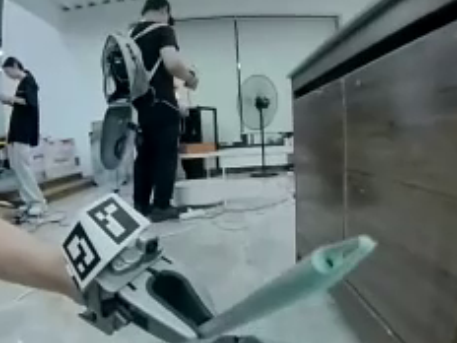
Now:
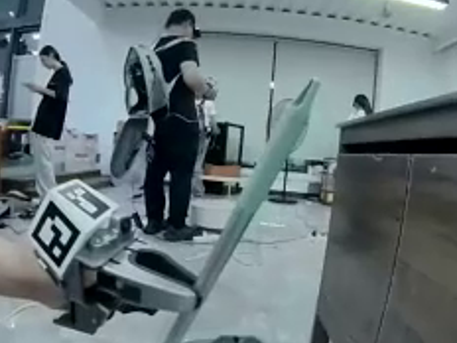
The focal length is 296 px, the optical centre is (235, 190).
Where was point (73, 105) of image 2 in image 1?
[44, 112]
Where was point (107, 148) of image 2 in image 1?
[84, 149]
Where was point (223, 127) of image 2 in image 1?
[195, 111]
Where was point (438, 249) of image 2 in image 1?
[372, 146]
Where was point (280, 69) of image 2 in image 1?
[244, 48]
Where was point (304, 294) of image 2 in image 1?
[288, 246]
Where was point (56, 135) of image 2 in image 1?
[33, 142]
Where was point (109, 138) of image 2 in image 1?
[85, 140]
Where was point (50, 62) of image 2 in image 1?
[14, 72]
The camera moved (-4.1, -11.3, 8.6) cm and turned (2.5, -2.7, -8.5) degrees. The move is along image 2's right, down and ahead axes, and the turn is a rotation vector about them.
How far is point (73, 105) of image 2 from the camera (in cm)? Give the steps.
Match in image 1: (44, 112)
Lens distortion: too large to triangulate
Depth ≈ 464.1 cm
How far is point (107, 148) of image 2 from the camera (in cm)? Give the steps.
Match in image 1: (84, 149)
Lens distortion: too large to triangulate
Depth ≈ 474.2 cm
